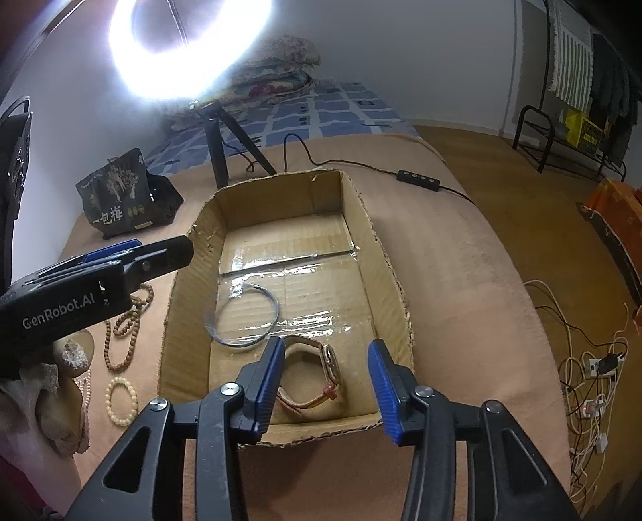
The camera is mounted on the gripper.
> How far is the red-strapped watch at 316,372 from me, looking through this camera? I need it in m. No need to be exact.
0.19 meters
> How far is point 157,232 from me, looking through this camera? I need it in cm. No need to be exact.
35 centimeters
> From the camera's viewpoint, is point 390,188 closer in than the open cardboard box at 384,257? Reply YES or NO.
NO
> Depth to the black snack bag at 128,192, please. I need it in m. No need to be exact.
0.31 meters
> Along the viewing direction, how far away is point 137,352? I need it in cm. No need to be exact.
22 centimeters
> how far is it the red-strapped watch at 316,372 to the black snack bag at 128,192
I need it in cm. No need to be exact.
42 centimeters
